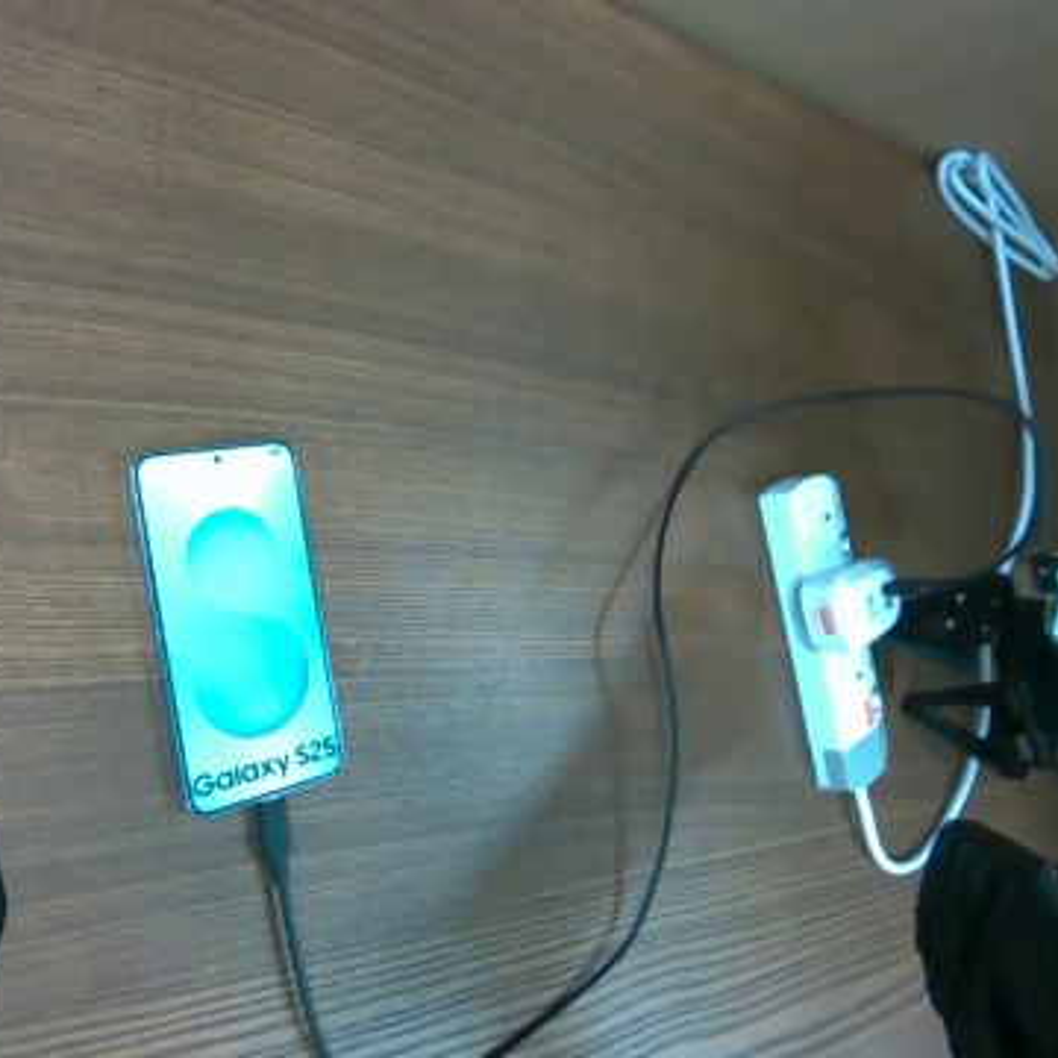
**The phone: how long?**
approximately 143 mm

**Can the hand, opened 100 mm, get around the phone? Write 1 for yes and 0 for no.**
1

